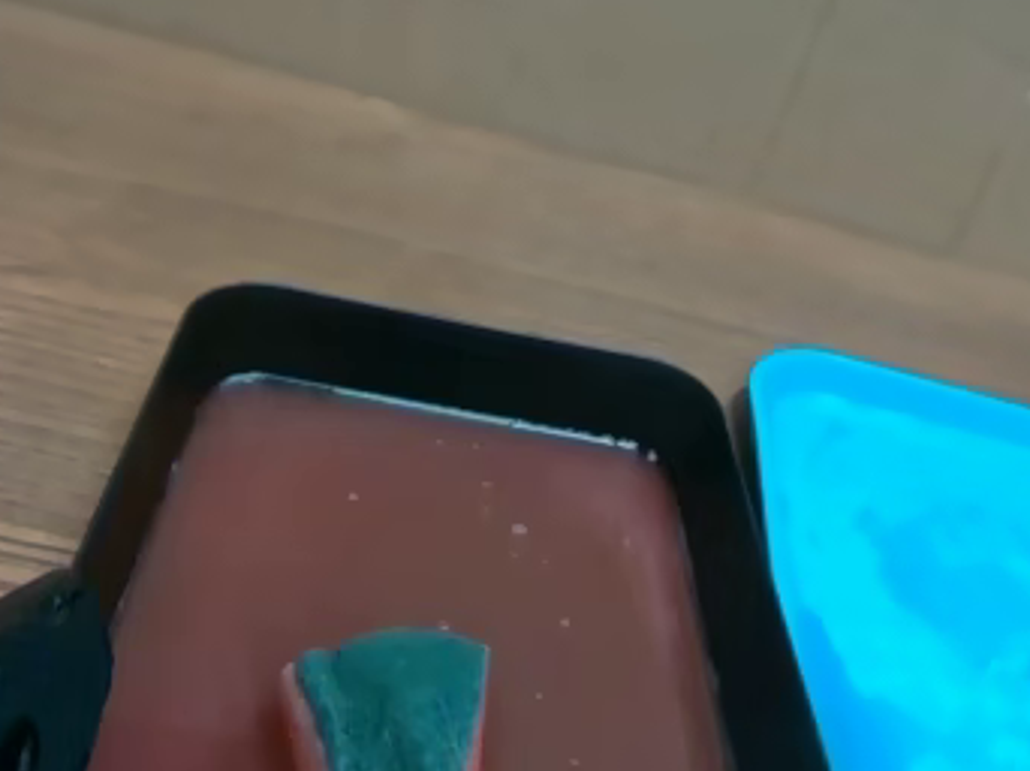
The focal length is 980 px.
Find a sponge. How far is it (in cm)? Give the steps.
Location: (383, 694)
Edges: (290, 724), (480, 724)
Size in pixels = 480 − 290 = 190 px
Actual size ≈ 4.5 cm
Distance = focal length × actual size ÷ size in pixels = 980 × 4.5 ÷ 190 = 23.2 cm
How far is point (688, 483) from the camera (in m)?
0.361
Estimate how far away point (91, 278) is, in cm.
37.7
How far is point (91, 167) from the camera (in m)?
0.440
